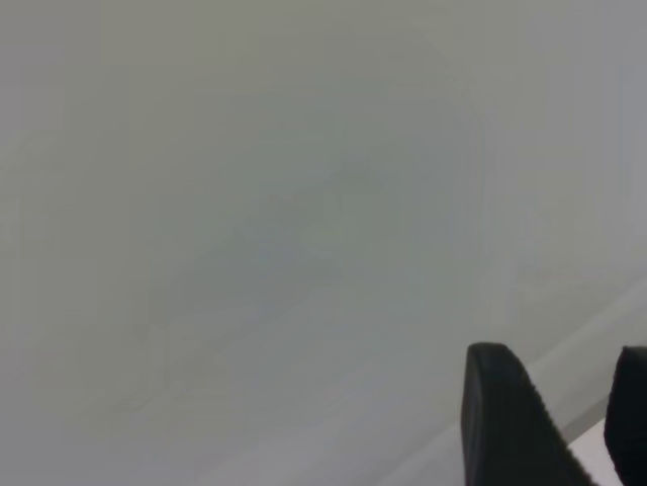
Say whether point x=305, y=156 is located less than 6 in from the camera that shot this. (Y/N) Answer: N
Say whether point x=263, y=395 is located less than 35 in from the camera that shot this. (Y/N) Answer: Y
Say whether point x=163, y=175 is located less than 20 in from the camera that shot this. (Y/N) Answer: Y
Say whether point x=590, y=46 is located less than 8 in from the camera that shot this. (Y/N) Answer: N
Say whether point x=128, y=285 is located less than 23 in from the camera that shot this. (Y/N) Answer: Y
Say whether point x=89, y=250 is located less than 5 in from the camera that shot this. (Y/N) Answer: N
